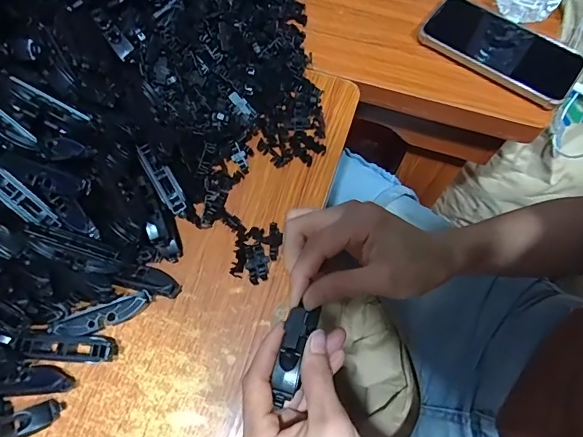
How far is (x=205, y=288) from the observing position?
0.362 metres

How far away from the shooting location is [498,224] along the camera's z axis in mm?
329

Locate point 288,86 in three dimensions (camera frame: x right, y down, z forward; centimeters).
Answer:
(-0.3, -13.7, 43.3)

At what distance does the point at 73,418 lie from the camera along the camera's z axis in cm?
32.2

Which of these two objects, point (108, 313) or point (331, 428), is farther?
point (108, 313)

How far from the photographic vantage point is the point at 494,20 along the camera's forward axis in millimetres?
487

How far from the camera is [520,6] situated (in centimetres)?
48.8

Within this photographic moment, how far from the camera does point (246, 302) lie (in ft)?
1.174

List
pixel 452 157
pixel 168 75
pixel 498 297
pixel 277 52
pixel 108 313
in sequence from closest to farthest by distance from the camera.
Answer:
pixel 108 313 → pixel 168 75 → pixel 277 52 → pixel 498 297 → pixel 452 157

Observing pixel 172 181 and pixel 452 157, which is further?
pixel 452 157

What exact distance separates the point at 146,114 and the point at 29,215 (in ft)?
0.407

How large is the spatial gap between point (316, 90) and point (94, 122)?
215mm

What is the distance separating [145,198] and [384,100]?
0.911 feet

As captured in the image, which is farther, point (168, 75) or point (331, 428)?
point (168, 75)

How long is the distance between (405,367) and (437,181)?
0.912 feet

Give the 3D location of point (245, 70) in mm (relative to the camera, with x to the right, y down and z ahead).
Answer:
(-46, -148, 420)

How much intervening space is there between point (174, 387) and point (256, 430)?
0.128 metres

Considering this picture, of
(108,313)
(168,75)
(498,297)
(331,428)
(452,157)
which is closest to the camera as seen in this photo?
(331,428)

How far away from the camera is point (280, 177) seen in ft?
1.327

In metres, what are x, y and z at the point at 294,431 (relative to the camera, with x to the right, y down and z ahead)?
(0.002, 0.118, 0.232)

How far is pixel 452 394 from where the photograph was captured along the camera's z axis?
1.451 feet

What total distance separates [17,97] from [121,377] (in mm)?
234

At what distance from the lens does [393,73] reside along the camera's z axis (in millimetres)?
458
